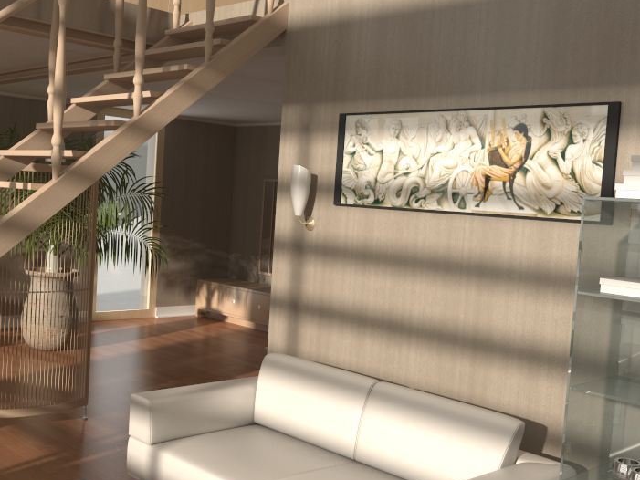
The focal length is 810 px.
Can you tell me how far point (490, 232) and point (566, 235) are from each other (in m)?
0.37

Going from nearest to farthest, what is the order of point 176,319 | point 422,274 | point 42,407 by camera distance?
1. point 422,274
2. point 42,407
3. point 176,319

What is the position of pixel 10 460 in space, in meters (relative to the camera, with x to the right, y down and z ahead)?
(-1.70, 1.21, 4.38)

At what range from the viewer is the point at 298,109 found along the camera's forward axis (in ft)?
15.0

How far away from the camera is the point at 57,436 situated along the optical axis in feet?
15.9

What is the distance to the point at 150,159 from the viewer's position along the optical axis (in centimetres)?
936

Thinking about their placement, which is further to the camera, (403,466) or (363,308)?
(363,308)

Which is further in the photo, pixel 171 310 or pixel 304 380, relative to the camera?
pixel 171 310

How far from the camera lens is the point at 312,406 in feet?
12.4

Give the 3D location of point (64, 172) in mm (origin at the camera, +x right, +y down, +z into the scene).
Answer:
(-1203, -316, 3773)

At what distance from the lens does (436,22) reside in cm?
390

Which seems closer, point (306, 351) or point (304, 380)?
point (304, 380)

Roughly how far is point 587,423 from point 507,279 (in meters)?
0.91

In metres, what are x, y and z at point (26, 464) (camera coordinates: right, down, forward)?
(-1.59, 1.22, 4.32)

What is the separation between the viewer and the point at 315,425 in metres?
3.74

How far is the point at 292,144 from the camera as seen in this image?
15.1 ft

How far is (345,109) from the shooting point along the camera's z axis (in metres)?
4.32

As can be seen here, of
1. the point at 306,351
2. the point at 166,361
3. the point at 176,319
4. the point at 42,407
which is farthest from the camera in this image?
the point at 176,319

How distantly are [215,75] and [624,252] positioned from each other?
7.68 ft

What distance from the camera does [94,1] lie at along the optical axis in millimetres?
4940

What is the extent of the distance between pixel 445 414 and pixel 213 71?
7.15ft

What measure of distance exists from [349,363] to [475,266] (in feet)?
3.10

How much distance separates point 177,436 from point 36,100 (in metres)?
5.64
